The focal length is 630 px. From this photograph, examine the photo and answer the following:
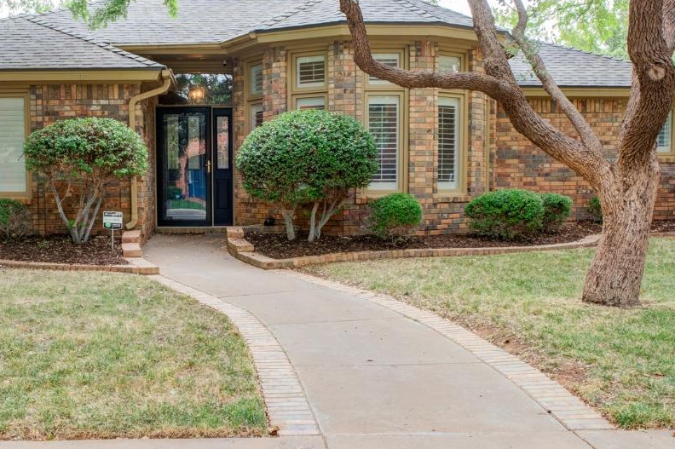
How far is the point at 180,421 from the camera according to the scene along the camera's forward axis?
130 inches

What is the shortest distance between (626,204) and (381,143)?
4416 mm

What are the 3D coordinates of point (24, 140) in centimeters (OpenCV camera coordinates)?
(-507, -134, 944)

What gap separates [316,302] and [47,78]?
5894 millimetres

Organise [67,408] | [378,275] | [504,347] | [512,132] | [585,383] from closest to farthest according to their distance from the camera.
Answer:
[67,408]
[585,383]
[504,347]
[378,275]
[512,132]

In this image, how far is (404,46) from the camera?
32.4 feet

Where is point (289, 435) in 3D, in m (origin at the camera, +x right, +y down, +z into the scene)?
(-0.26, 1.05, 3.30)

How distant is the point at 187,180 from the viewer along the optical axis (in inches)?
461

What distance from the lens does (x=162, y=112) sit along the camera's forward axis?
37.6 feet

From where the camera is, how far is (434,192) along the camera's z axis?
1036 centimetres

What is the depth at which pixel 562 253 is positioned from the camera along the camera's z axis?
31.3 ft

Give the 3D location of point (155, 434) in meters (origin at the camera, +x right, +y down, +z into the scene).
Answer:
(-0.92, 1.04, 3.16)

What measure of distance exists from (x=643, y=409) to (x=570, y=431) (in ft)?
1.68

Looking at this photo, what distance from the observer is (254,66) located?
10.6 m

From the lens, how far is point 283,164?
8.60 m

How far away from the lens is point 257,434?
328cm

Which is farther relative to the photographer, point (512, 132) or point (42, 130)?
point (512, 132)

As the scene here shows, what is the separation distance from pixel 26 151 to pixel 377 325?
19.0ft

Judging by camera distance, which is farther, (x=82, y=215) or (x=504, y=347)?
(x=82, y=215)

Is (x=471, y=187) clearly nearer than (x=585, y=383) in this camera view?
No

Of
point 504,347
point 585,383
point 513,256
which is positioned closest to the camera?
point 585,383

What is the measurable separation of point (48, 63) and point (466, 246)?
6.89 meters

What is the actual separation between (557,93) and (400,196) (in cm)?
318
